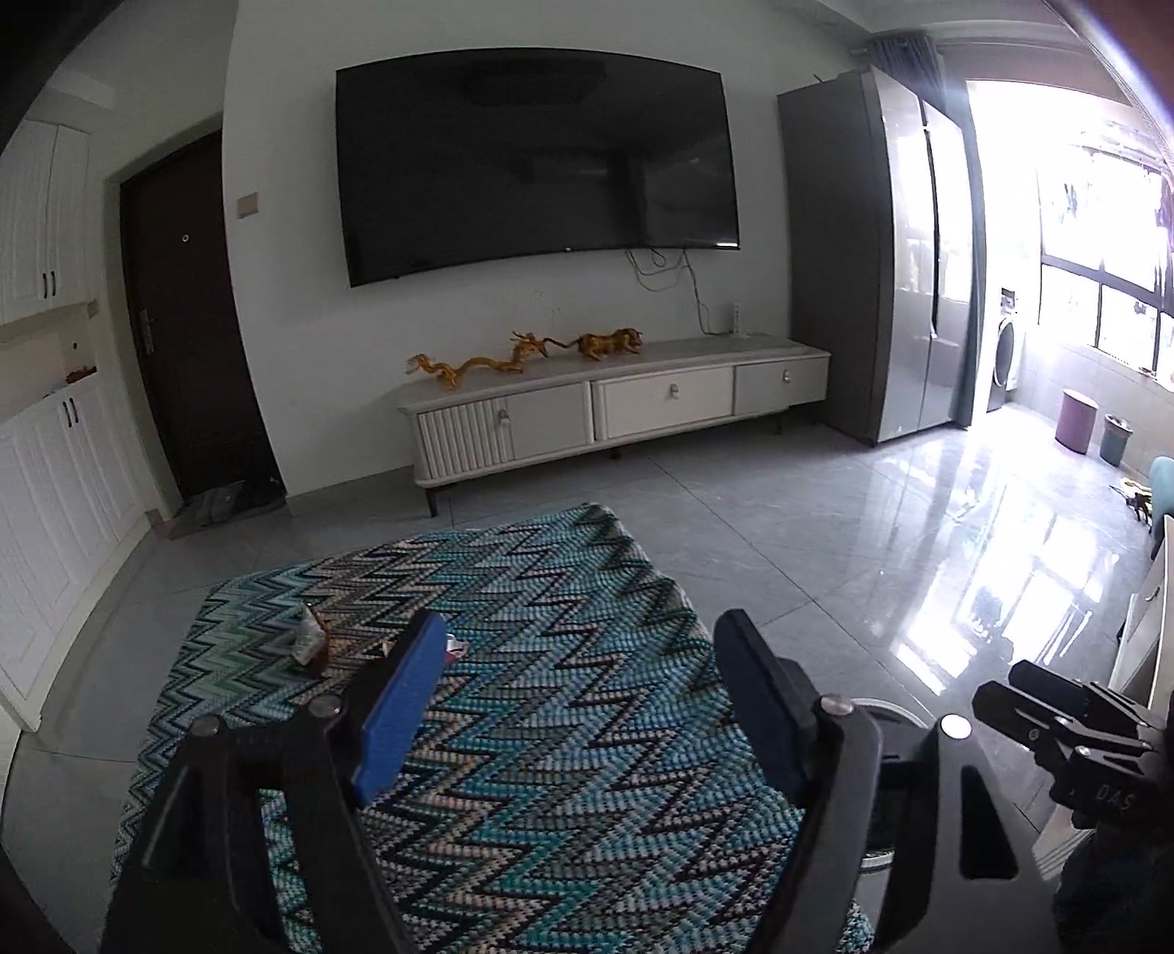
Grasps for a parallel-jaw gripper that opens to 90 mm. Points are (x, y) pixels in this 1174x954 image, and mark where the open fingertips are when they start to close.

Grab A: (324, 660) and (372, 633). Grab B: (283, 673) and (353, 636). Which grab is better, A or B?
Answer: B

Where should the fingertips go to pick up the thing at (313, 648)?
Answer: [[291, 665], [338, 631]]

